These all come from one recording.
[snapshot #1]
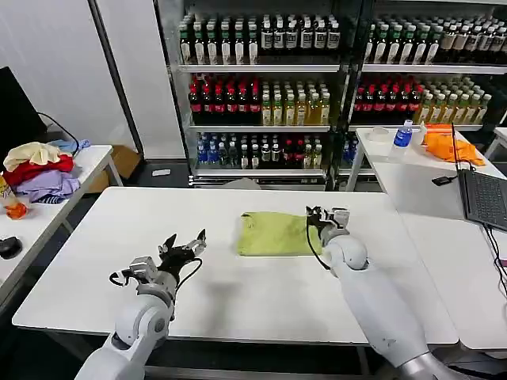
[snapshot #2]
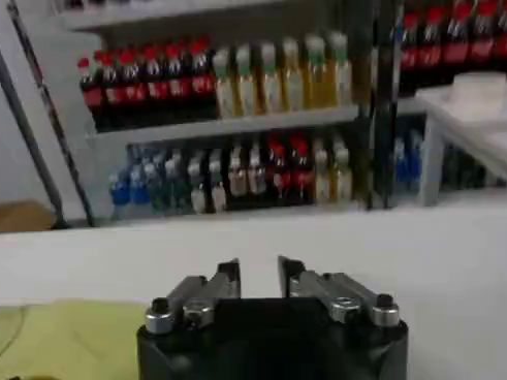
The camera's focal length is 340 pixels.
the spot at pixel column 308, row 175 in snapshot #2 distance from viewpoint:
114 centimeters
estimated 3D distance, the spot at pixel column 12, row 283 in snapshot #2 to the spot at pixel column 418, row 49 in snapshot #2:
110 centimeters
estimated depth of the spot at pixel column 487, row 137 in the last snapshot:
56 centimeters
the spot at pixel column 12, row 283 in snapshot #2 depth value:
36 centimeters
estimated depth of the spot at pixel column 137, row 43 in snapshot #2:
132 centimeters
